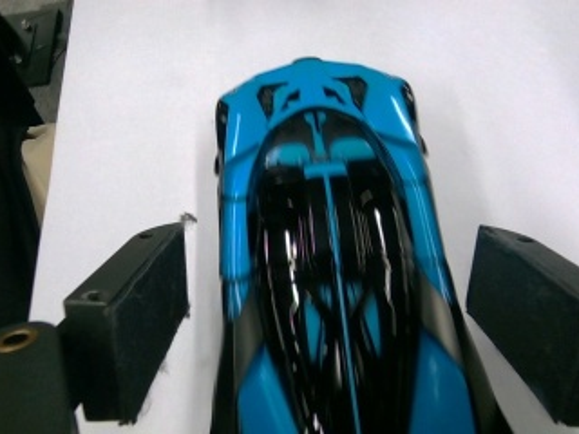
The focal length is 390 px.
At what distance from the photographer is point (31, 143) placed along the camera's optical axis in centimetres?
27.7

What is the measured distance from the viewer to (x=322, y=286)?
10.0cm

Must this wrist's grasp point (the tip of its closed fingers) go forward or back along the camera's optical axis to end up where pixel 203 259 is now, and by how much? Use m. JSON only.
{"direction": "forward", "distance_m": 0.024}

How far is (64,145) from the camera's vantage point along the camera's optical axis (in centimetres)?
16.1

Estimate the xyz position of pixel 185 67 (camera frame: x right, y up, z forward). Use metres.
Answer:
(-0.046, 0.067, 0.175)

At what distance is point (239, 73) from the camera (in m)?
0.171

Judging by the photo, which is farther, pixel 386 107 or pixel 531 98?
pixel 531 98

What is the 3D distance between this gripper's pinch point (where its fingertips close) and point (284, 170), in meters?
0.022

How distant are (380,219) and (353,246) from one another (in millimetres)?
11

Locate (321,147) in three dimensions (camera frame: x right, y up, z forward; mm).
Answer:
(9, 21, 118)

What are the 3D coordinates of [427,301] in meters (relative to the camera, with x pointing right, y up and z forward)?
(0.033, -0.020, 0.094)

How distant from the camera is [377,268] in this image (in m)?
0.101

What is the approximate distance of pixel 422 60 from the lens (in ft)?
0.548

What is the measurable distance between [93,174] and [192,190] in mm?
42

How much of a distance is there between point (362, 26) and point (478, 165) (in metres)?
0.084

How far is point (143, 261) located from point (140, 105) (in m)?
0.119

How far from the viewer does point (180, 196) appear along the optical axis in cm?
14.7

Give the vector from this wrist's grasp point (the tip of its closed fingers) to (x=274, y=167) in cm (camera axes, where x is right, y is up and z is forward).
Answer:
(-1.3, 2.1, 0.4)

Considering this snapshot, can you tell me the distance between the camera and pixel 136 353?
64 millimetres

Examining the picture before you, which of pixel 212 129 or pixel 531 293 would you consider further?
pixel 212 129

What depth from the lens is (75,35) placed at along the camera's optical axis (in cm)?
18.9

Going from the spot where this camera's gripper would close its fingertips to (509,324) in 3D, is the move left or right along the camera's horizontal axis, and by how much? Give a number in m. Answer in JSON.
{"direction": "right", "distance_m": 0.034}

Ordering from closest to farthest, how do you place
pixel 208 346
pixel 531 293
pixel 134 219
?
1. pixel 531 293
2. pixel 208 346
3. pixel 134 219

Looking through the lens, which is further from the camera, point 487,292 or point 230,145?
point 230,145

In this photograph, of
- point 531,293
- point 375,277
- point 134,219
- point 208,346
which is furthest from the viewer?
point 134,219

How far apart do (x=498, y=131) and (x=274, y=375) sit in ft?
0.404

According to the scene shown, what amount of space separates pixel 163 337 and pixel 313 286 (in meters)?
0.040
